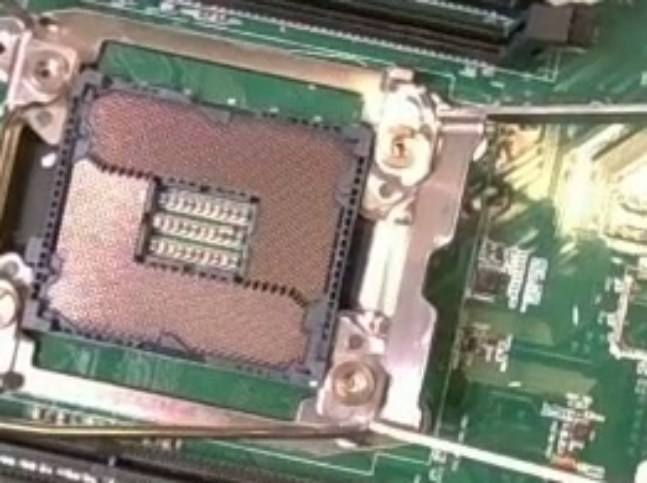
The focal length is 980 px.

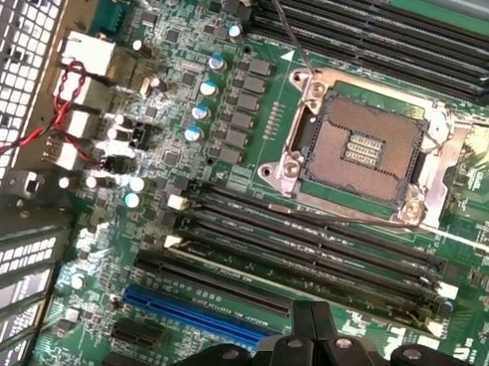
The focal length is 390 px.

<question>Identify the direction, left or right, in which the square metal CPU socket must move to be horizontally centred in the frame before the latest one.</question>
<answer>right</answer>
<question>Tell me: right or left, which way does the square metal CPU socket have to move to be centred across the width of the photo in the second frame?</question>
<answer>left</answer>
